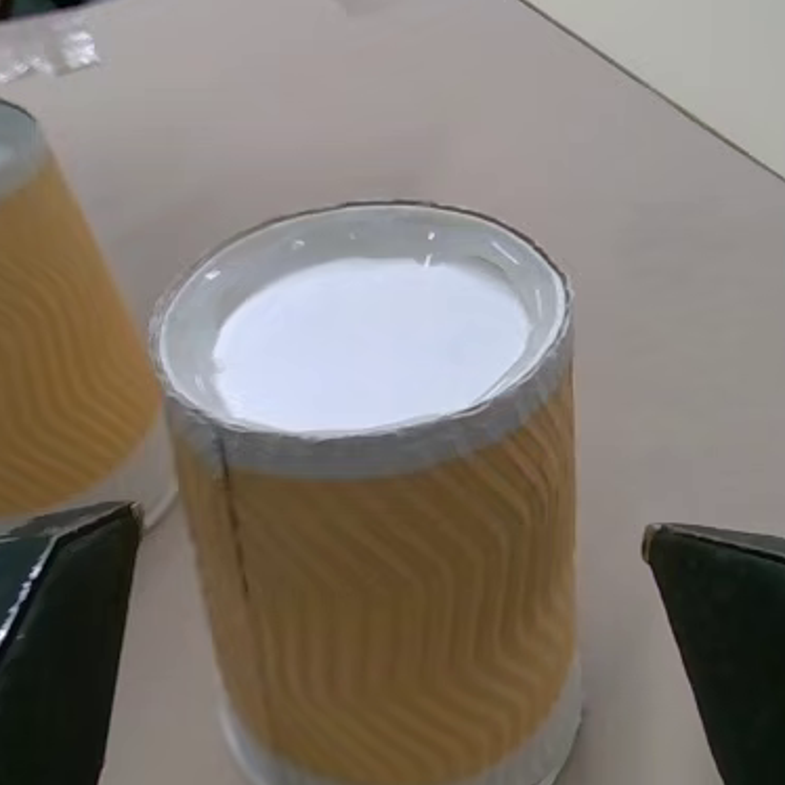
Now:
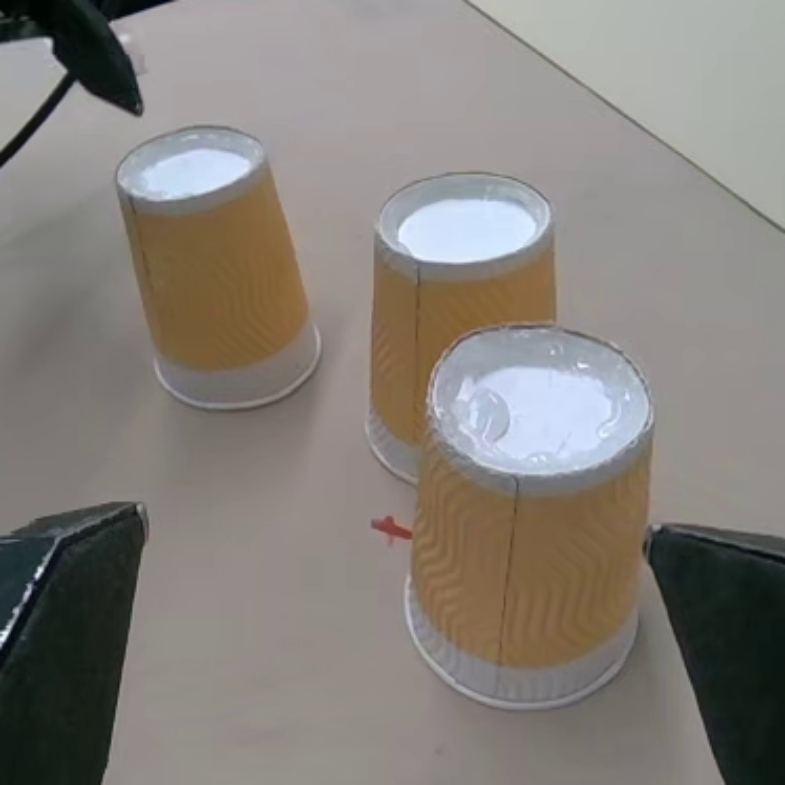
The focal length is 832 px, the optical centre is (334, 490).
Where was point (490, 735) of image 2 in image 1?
out of view
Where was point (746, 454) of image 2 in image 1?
out of view
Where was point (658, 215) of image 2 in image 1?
[749, 286]
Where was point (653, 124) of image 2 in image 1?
[744, 158]
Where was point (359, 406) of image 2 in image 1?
hidden
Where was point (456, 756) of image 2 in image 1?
out of view
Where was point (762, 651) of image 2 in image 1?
on the gripper
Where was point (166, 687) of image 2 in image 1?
out of view
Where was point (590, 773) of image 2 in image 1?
out of view
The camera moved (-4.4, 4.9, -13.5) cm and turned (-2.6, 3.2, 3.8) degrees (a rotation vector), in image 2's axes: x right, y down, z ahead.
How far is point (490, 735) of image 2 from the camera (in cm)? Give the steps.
In image 1: out of view, so can't triangulate
Depth ≈ 24.0 cm
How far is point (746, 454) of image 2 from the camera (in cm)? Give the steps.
In image 1: out of view, so can't triangulate
Depth ≈ 30.0 cm
